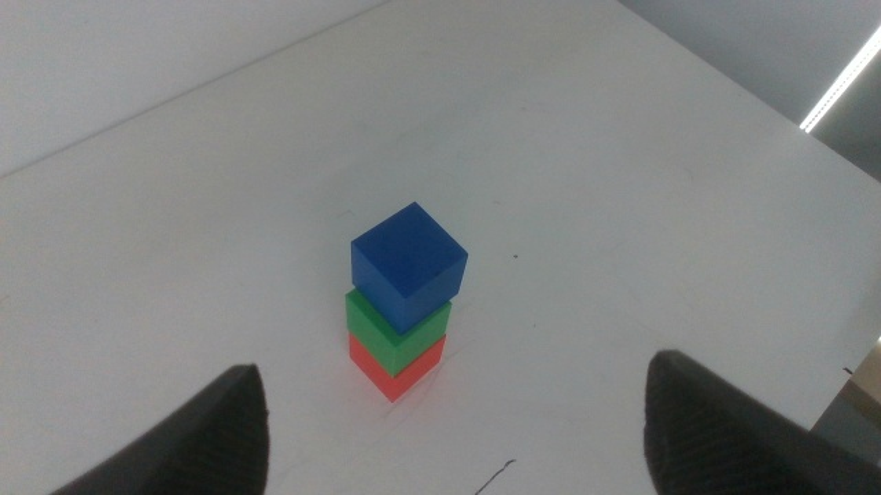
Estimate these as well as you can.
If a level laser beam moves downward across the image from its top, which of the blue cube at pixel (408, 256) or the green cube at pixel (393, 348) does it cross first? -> the blue cube
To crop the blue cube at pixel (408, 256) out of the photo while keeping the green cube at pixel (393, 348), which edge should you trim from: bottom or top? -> top
